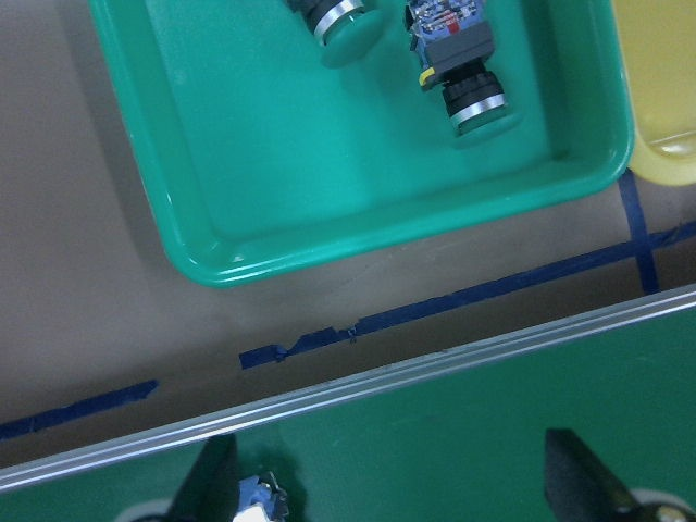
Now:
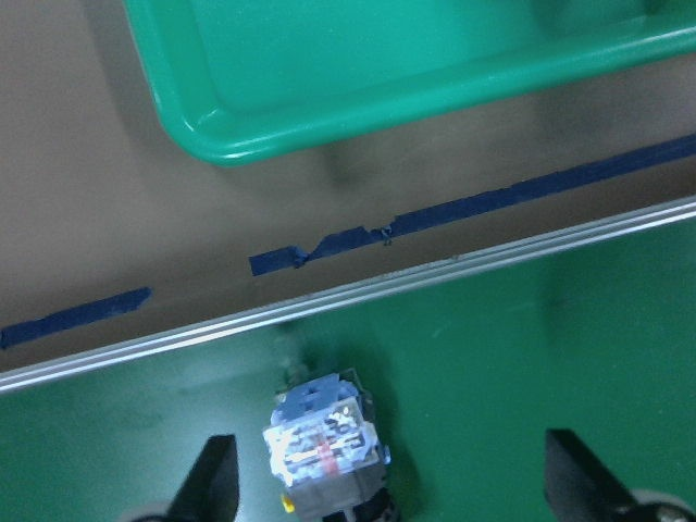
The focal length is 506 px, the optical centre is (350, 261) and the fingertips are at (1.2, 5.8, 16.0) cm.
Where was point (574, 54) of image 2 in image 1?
[499, 197]
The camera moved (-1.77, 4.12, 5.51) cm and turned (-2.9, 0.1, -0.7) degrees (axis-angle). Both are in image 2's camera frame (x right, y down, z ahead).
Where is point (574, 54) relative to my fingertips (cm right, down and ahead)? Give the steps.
In image 1: (499, 197)
Lens distortion: small
With the camera's turn undone = (499, 197) rotated by (2.9, -0.1, 0.7) degrees = (500, 173)
Shift in y = 173 - 54 = 119 px
Pixels from centre = 173 - 261 = -88 px
Depth = (focal length × move down - pixels from centre × move ahead) / shift = (506 × 4.12 - (-88) × 5.51) / 119 = (2084.72 - (-484.88)) / 119 = 2569.6 / 119 = 21.6 cm
Right of the camera = (x - centre x) × depth / focal length = (574 - 350) × 21.6 / 506 = 9.6 cm
Down from the camera = (y - centre y) × depth / focal length = (54 - 261) × 21.6 / 506 = -8.8 cm
Offset = (right, down, depth) - fingertips = (9.6, -8.8, 21.6) - (1.2, 5.8, 16.0) = (8.4, -14.6, 5.6) cm
Between the fingers? no
